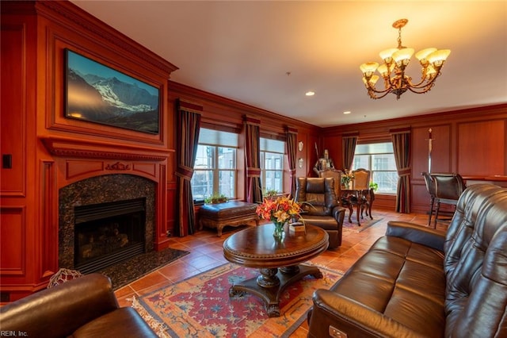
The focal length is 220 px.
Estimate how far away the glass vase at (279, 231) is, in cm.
233.4
